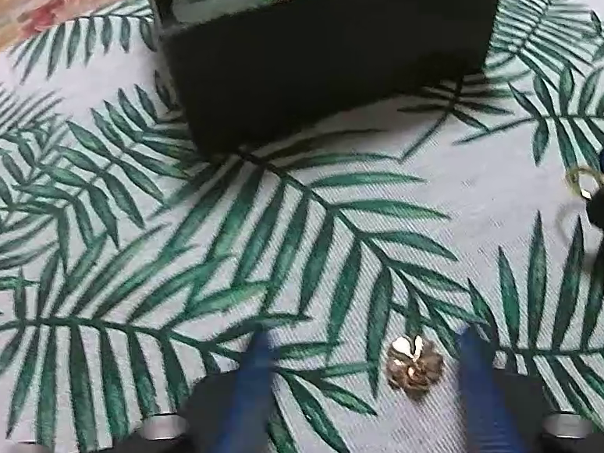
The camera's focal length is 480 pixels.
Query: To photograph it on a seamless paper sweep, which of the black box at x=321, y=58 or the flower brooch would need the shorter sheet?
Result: the flower brooch
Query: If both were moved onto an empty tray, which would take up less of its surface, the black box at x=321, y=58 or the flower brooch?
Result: the flower brooch
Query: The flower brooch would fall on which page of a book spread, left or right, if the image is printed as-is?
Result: right
